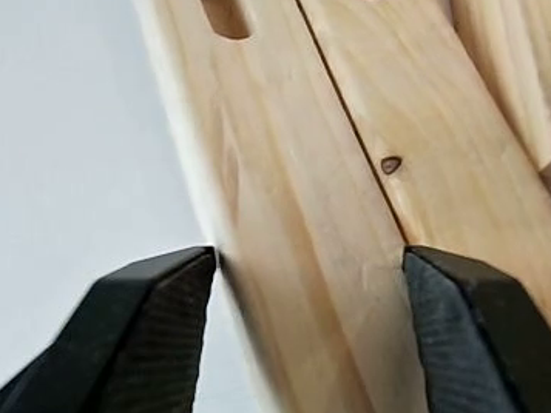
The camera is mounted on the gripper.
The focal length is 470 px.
**Report the point-to-point distance between the surface at [295, 117] and the surface at [456, 148]. Answer in a sentence.**
Between the surface at [295, 117] and the surface at [456, 148], the distance is 37 mm.

**Report the point-to-point distance between the surface at [403, 310] and the surface at [98, 329]. Answer in a sentence.**
Between the surface at [403, 310] and the surface at [98, 329], the distance is 57 mm.

**Report the point-to-point distance between the surface at [125, 355] and the surface at [113, 233]. Answer in a sentence.**
Between the surface at [125, 355] and the surface at [113, 233], the distance is 50 mm.

**Compute the depth of the surface at [125, 355] in camera coordinates. Answer in a sentence.**
The surface at [125, 355] appears at a camera distance of 62 mm.

